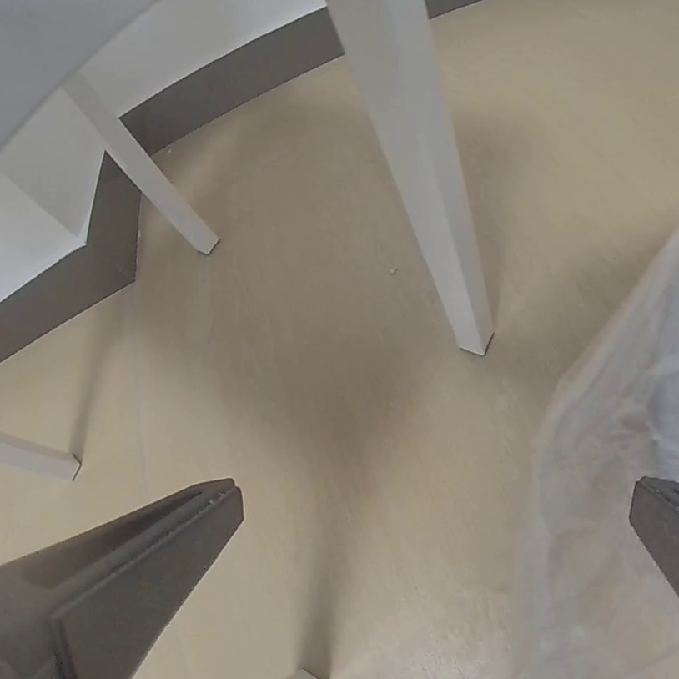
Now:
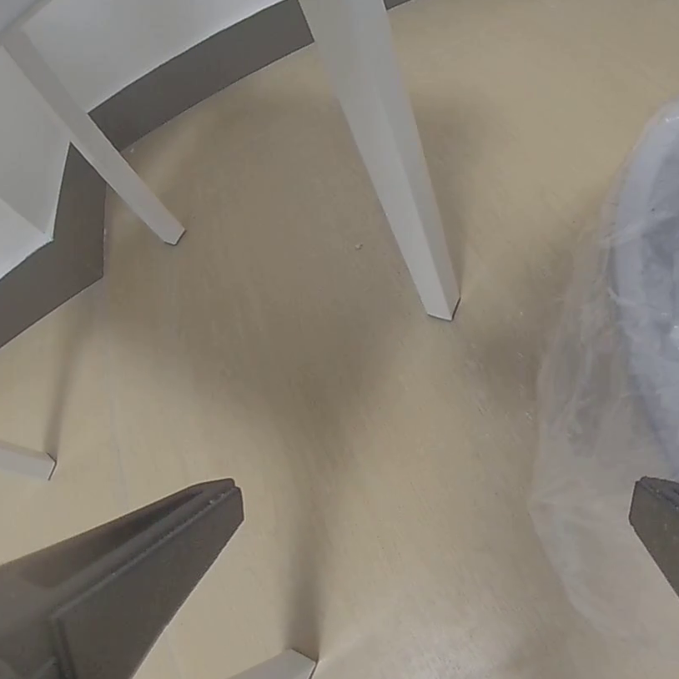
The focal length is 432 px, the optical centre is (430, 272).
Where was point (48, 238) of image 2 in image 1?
[81, 242]
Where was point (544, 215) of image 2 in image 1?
[584, 250]
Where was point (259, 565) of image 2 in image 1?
[276, 585]
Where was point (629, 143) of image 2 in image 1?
[675, 175]
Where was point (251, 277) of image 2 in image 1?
[283, 294]
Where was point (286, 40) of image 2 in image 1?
[323, 52]
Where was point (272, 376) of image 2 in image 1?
[300, 399]
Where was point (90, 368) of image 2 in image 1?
[119, 373]
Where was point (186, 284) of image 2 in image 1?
[217, 296]
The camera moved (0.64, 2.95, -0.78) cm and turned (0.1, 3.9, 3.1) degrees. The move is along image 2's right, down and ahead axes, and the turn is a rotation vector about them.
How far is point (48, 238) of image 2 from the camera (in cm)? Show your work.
In image 1: (81, 242)
Lens distortion: too large to triangulate
Estimated depth ≈ 42.4 cm
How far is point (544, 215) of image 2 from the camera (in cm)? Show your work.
In image 1: (584, 250)
Lens distortion: small
Without the rotation = (584, 250) rotated by (-0.1, -3.9, -3.1) degrees = (550, 244)
Shift in y = 244 - 215 = 29 px
Pixels from centre = 244 - 272 = -28 px
Depth = (focal length × move down - pixels from centre × move ahead) / shift = (432 × 2.95 - (-28) × (-0.78)) / 29 = (1274.4 - 21.84) / 29 = 1252.56 / 29 = 43.2 cm
